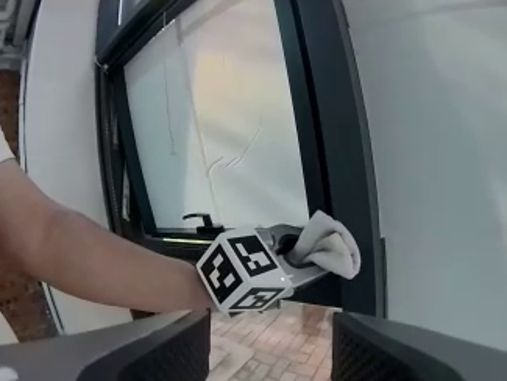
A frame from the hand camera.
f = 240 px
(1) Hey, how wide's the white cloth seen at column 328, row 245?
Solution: 6.6 centimeters
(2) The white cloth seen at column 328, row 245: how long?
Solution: 9.7 centimeters
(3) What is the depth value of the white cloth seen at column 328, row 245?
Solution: 32.3 centimeters
